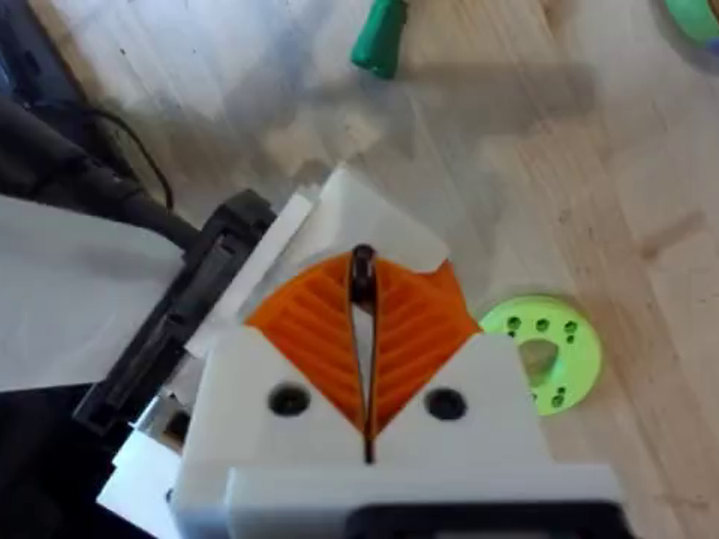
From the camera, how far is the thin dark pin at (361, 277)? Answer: Roughly 16.9 cm from the viewpoint.
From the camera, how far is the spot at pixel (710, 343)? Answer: Roughly 39.3 cm from the viewpoint.
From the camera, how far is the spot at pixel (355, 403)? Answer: Roughly 12.2 cm from the viewpoint.
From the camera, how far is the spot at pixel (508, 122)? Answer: Roughly 35.7 cm from the viewpoint.
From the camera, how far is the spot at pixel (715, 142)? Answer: Roughly 35.3 cm from the viewpoint.
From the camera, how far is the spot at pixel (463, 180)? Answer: Roughly 37.1 cm from the viewpoint.
